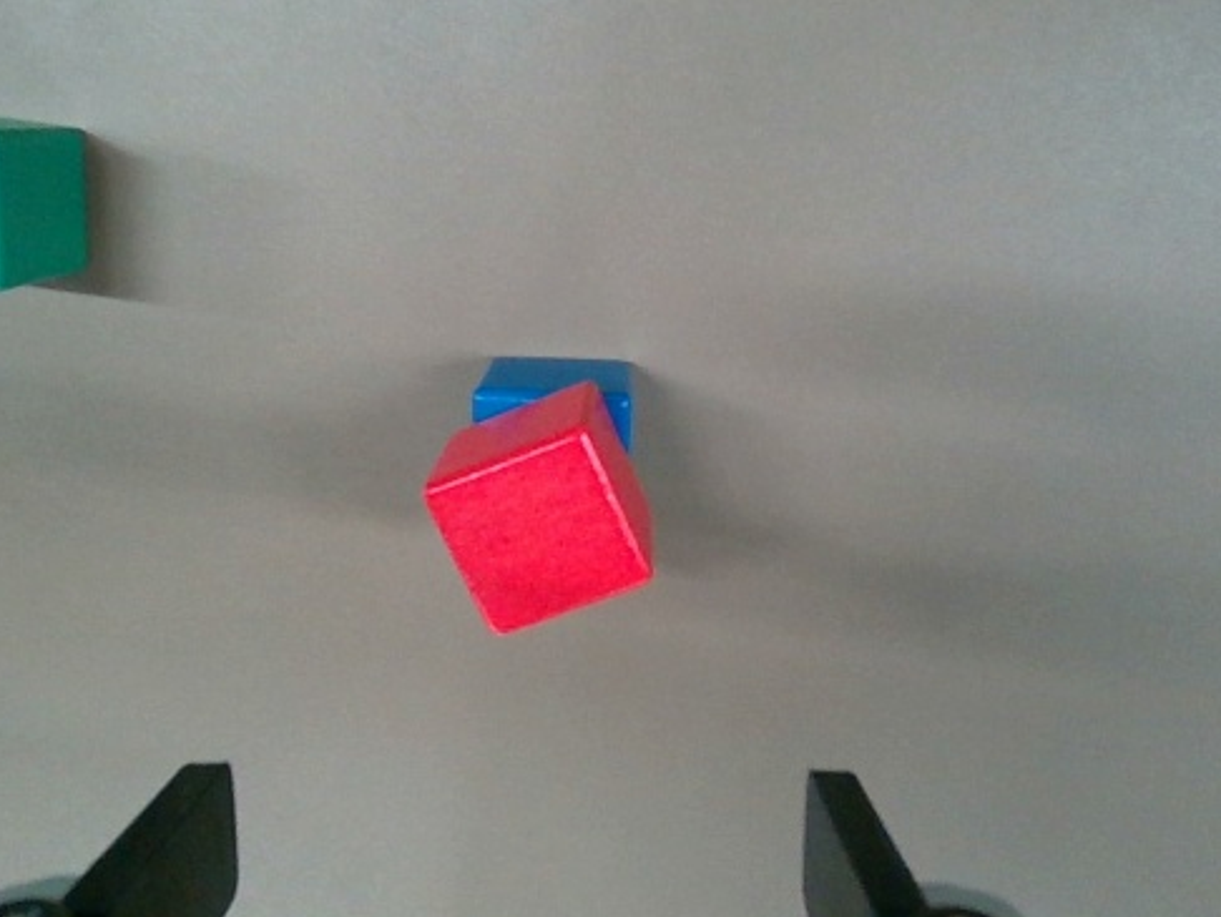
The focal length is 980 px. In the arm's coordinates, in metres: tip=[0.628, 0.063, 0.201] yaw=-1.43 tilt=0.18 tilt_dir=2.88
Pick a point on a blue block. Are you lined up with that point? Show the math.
Blue block: pixel (518, 380)
Going straight down, the gripper lands at: (578, 550)
Offset right in the image ≈ -0.024 m
Offset up in the image ≈ 0.034 m
Image right, in the arm's axes = (cos(yaw), sin(yaw)) = (cos(-1.43), sin(-1.43)) = (0.140, -0.990)
Image up, in the arm's axes = (-sin(yaw), cos(yaw)) = (0.990, 0.140)
Move = offset right × image right + offset up × image up = -0.024 × (0.140, -0.990) + 0.034 × (0.990, 0.140) = (0.030, 0.029) m
Target = tip + move = (0.628, 0.063) + (0.030, 0.029) = (0.658, 0.092) m
Distance to move = √(0.030² + 0.029²) = 0.042 m
Lined up (within 0.02 m)? 0.042 ≥ 0.02, so no
